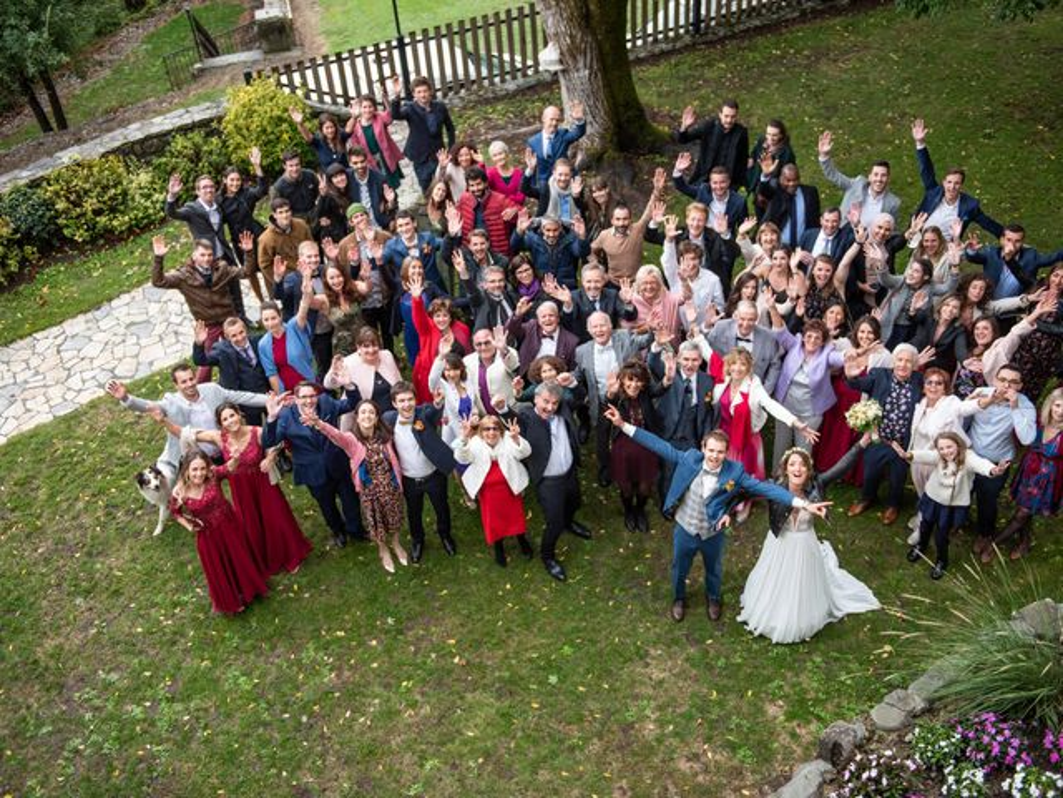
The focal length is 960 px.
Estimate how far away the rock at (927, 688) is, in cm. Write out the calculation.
Edge pixels: (943, 669), (917, 699)
Physical span ≈ 28.9 cm
Span in the image = √((943 - 917)² + (699 - 669)²) = 40 px
Depth = focal length × physical span / span in the image = 960 × 28.9 / 40 = 693.6 cm
